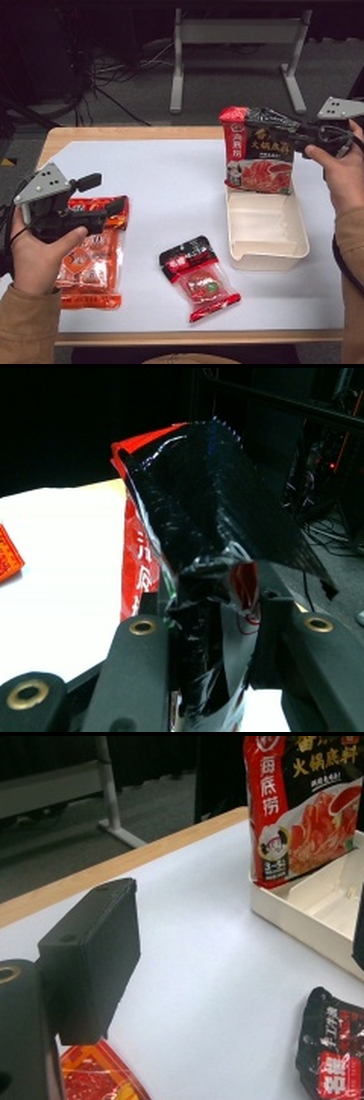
Input: Give the depth of the pouch at x=303, y=799 relative to the camera.
Output: 36.2 centimetres
Input: Give the depth of pixel x=182, y=948 relative to the camera.
Output: 39.8 centimetres
Input: Give the depth of pixel x=179, y=836 relative to the camera.
Output: 63.8 centimetres
Input: Give the depth of pixel x=273, y=836 relative to the camera.
Output: 37.3 centimetres
Input: Give the depth of pixel x=173, y=815 relative to the camera.
Output: 220.5 centimetres
Input: Give the depth of pixel x=72, y=805 relative to the camera.
Output: 232.6 centimetres
Input: Taking depth into account, what's the distance between the pouch at x=303, y=799 and pixel x=173, y=815?
Output: 192.3 centimetres
